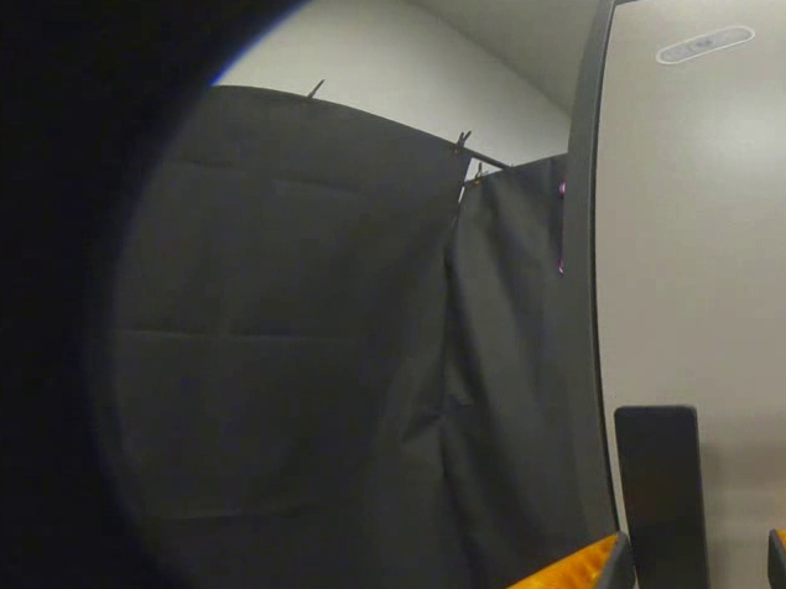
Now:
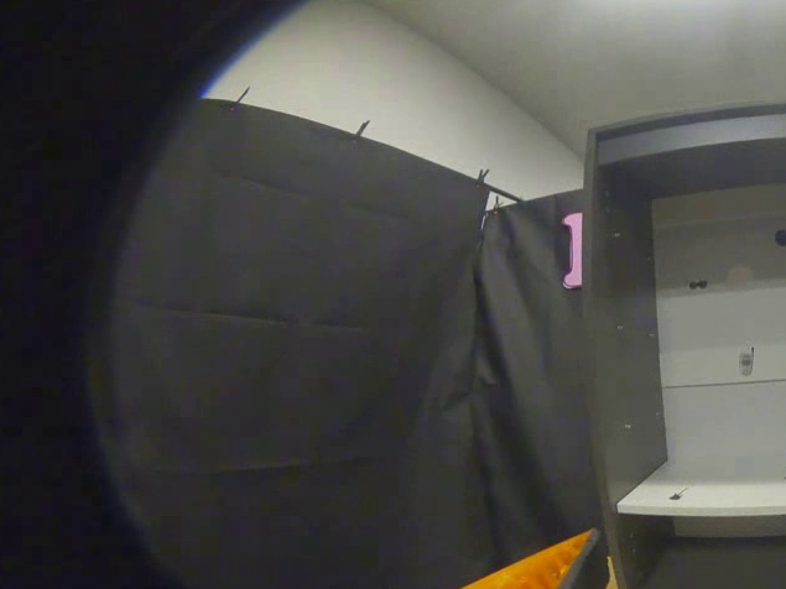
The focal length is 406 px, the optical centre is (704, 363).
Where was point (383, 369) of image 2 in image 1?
[358, 367]
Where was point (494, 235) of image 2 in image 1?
[473, 210]
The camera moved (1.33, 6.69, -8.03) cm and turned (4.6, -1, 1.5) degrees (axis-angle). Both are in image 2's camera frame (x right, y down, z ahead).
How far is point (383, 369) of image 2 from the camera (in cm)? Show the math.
Same point in image 1: (358, 367)
Lens distortion: too large to triangulate
Estimated depth ≈ 76.0 cm
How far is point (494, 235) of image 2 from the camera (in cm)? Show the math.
Same point in image 1: (473, 210)
Lens distortion: too large to triangulate
Estimated depth ≈ 110.5 cm
